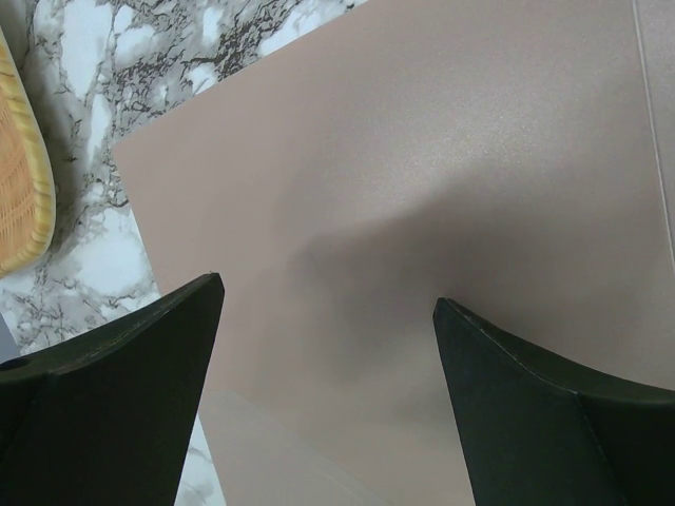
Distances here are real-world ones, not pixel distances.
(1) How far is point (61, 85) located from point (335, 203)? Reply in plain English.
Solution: About 19.9 cm, straight-line.
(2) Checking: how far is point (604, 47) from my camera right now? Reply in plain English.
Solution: That's 11.3 cm.
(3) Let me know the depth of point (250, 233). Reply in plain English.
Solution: Depth: 19.4 cm.
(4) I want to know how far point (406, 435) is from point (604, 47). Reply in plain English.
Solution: The distance is about 15.5 cm.
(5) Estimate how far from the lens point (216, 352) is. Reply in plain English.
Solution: 22.7 cm from the camera.
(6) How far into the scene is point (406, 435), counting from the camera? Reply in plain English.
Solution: About 17.6 cm.
